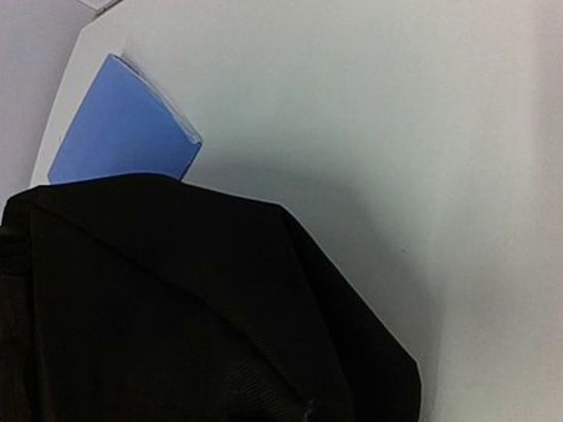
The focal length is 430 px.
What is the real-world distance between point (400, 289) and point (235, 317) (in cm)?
7.8

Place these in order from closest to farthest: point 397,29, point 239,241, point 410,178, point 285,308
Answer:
point 285,308 < point 239,241 < point 410,178 < point 397,29

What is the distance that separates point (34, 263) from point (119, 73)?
24.7 centimetres

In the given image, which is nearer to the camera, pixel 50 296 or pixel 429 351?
pixel 429 351

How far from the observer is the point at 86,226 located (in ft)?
0.675

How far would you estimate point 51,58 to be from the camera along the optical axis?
1.948 feet

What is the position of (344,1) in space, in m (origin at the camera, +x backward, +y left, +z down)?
(-0.247, -0.038, -0.133)

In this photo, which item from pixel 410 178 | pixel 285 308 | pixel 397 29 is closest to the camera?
pixel 285 308

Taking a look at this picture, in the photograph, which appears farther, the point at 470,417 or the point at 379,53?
the point at 379,53

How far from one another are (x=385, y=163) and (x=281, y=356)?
11.1cm

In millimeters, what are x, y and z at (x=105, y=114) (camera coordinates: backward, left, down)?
(-399, 177, -96)

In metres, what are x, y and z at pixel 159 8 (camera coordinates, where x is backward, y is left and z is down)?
(-0.418, 0.134, -0.219)

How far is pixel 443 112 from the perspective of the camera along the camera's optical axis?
0.189 meters

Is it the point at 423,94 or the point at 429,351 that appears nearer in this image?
the point at 429,351

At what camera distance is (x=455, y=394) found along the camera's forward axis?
0.506 feet

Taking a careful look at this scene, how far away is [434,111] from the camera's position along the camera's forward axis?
0.629 feet

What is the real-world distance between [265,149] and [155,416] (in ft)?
0.530

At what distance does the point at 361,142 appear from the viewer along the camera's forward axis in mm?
214

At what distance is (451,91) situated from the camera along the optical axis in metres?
0.188

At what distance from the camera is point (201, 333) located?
0.159 m

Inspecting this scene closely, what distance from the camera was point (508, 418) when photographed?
137 millimetres

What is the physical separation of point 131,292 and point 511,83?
197 millimetres
